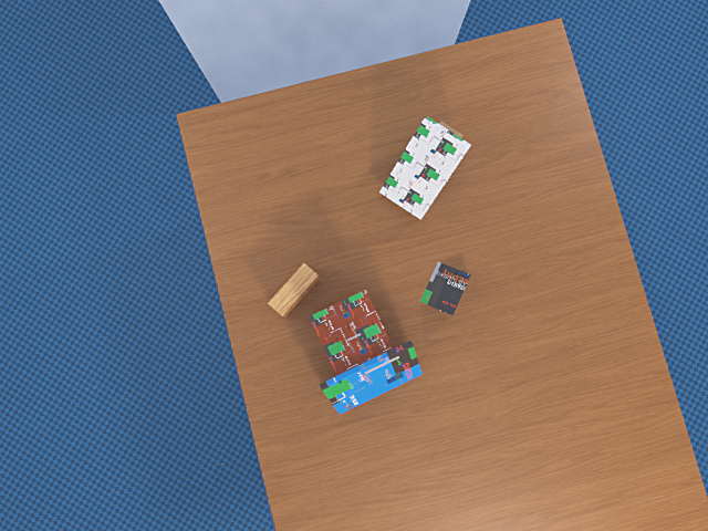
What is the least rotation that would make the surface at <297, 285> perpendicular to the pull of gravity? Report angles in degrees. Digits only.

1

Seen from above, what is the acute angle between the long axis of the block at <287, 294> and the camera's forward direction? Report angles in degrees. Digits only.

41

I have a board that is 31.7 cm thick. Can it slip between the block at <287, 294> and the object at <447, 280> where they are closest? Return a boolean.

False

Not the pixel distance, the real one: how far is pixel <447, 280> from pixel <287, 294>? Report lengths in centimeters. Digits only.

26.9

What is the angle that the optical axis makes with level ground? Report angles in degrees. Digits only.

85

